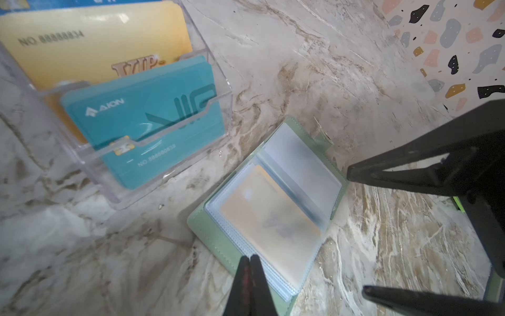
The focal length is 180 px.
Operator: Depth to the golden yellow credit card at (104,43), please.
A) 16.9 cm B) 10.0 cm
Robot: B
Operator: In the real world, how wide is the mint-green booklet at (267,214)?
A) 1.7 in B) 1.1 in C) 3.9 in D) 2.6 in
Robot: C
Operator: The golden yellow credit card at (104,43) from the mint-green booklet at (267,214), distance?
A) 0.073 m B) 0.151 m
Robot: B
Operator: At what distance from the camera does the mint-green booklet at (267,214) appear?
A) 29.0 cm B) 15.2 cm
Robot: B
